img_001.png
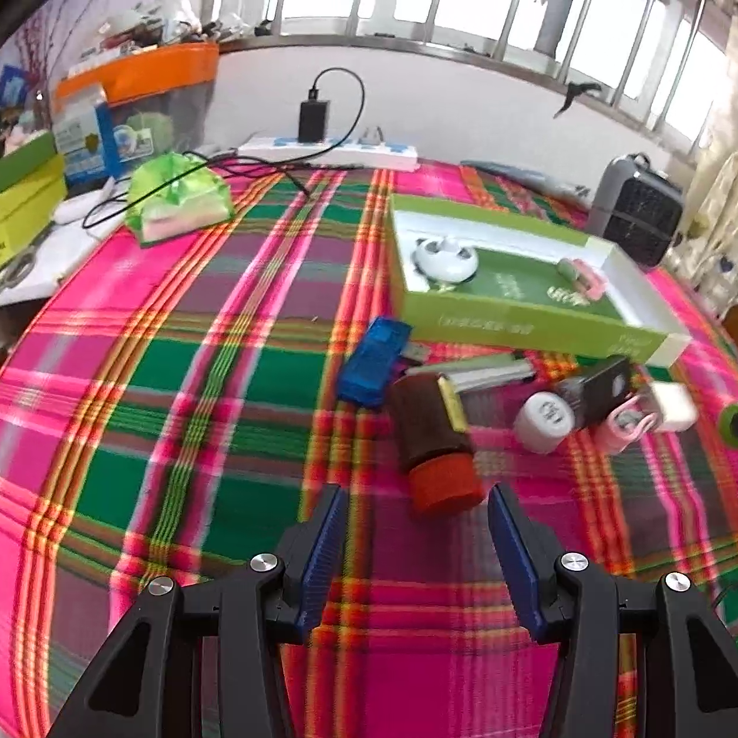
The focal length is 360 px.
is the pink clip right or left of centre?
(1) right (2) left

(1)

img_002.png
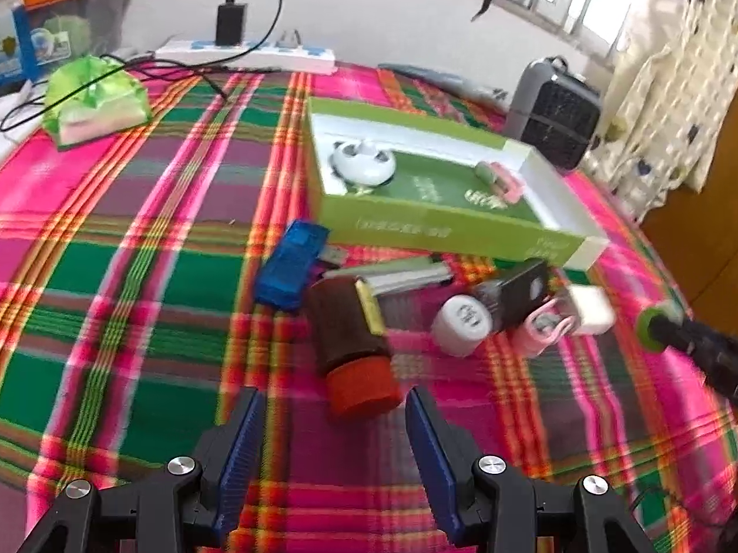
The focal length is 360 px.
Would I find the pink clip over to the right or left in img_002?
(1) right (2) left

(1)

